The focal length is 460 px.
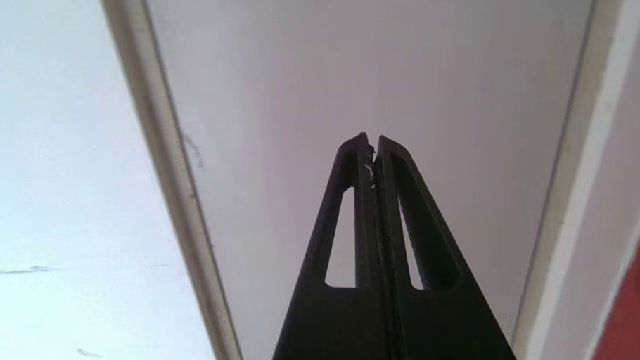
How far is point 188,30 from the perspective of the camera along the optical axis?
21.13 inches

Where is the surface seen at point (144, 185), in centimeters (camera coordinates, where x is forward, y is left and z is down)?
(63.1, 24.1, 0.8)

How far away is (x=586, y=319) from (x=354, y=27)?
0.543 m

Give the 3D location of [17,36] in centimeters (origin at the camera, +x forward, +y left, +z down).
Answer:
(53.6, 35.5, -16.9)

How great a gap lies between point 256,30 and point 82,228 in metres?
0.394

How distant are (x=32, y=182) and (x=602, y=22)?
29.25 inches

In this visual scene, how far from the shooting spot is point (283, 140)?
0.596 m

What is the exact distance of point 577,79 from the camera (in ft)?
1.700

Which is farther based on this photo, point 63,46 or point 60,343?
point 60,343

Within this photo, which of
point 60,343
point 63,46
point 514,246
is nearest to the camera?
point 63,46

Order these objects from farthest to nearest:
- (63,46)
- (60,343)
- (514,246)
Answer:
(60,343), (514,246), (63,46)

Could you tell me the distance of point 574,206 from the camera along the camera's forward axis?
1.926ft

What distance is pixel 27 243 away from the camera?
0.692 m

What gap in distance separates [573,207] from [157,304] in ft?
2.095

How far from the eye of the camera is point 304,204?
2.122ft

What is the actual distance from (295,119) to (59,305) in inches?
20.31

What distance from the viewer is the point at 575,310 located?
65.9cm

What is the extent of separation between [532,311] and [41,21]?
0.781m

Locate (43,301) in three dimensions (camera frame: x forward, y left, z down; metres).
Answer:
(0.752, 0.451, 0.199)

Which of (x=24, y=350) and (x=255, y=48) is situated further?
(x=24, y=350)

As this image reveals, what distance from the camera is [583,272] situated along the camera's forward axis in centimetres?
62.0

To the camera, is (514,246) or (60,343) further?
(60,343)

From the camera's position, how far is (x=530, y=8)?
48.7cm
